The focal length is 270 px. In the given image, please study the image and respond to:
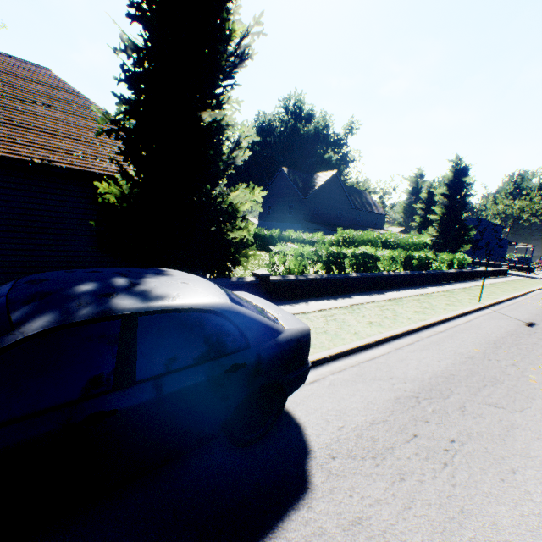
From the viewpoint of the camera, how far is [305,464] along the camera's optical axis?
272cm

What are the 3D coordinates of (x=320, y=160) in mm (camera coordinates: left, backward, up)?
(-8952, -48969, 19970)

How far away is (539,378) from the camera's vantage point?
5145 millimetres

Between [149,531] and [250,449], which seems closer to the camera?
[149,531]

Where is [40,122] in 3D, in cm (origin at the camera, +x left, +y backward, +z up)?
(734, -862, 473)

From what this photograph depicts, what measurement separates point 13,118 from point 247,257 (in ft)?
27.0

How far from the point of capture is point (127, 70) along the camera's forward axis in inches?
262

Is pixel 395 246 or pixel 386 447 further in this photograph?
pixel 395 246

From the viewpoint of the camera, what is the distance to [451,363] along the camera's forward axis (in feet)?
17.8

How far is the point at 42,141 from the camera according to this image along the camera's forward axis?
318 inches

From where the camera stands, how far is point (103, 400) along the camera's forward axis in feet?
6.05

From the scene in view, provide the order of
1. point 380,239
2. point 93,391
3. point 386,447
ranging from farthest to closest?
point 380,239 → point 386,447 → point 93,391

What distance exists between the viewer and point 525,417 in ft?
12.7

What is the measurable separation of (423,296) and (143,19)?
1275 centimetres

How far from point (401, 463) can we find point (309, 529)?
1289mm

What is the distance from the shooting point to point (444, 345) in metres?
6.37

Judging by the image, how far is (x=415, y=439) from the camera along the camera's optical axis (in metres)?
3.20

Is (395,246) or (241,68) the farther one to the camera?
(395,246)

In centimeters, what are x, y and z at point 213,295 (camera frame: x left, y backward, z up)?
(57, -268, -24)

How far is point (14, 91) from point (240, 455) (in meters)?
13.0

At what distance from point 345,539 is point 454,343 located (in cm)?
598

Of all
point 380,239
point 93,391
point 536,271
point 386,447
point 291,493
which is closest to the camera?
point 93,391

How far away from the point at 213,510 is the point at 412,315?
7.87 meters
